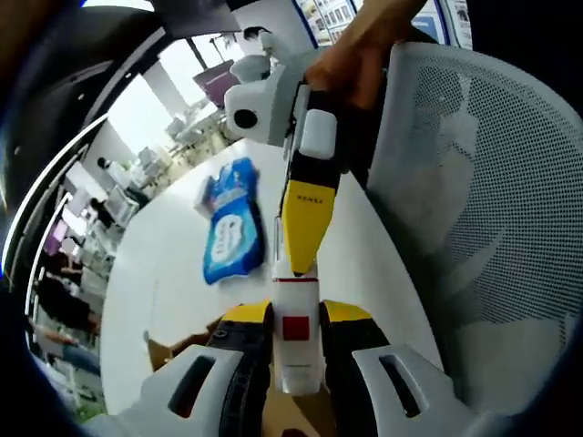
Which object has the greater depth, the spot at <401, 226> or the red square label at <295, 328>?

the spot at <401, 226>

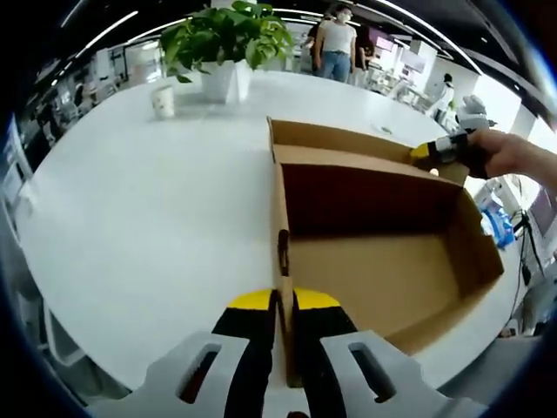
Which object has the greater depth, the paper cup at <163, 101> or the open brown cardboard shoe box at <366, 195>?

the paper cup

